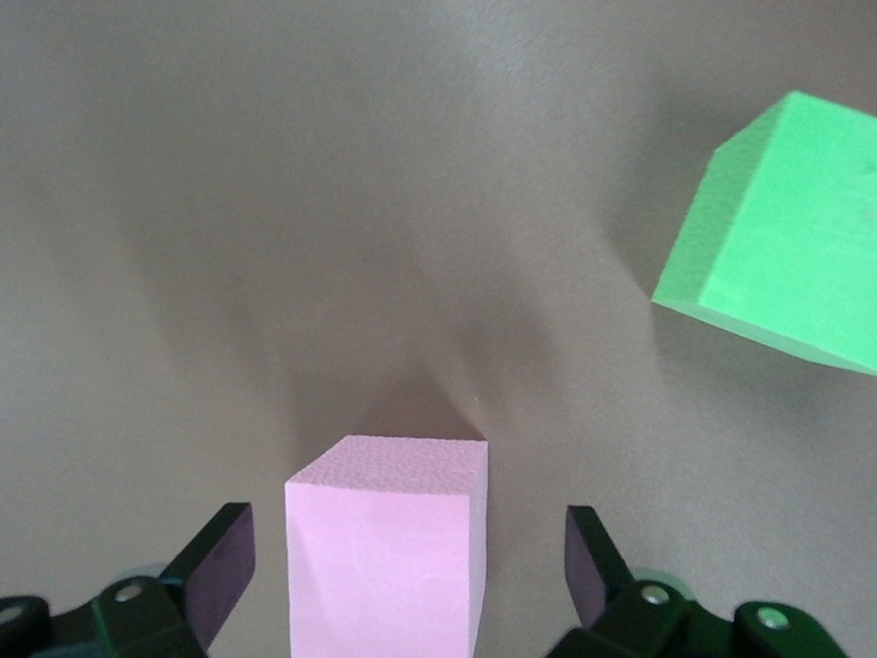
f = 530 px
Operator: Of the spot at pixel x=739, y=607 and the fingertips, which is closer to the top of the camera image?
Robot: The fingertips.
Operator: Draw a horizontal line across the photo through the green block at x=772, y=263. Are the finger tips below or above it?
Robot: Below.
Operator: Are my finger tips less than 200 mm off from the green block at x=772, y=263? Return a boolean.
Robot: True
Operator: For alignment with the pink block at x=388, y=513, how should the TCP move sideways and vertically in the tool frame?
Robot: Left: 7 mm; up: 7 mm.
